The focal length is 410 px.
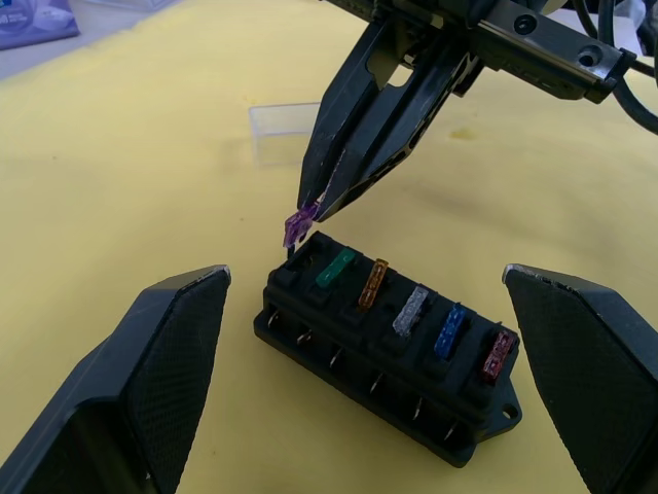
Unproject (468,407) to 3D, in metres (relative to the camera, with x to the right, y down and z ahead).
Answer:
(0.046, 0.054, 0.131)

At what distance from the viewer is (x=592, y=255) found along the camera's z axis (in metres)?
0.21

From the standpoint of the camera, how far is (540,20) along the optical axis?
0.12m

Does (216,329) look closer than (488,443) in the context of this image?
Yes

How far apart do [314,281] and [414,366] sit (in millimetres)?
50

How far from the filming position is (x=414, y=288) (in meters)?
0.16

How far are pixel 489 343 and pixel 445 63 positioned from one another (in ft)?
0.33

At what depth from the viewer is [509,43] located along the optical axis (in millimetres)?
124

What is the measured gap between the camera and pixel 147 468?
2.42 inches

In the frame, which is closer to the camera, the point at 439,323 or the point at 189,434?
the point at 189,434

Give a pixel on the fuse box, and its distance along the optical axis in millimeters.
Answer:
[386,349], 143 millimeters

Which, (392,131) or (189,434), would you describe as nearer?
(189,434)

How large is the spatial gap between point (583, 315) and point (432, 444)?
0.09m

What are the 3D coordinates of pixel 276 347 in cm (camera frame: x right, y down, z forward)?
(-2.1, 4.4, 16.9)

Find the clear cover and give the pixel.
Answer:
(281, 129)

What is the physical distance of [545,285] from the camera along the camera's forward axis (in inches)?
3.34

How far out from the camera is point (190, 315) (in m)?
0.08

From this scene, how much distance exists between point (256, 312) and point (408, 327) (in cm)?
7.0

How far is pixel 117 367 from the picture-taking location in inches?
2.33
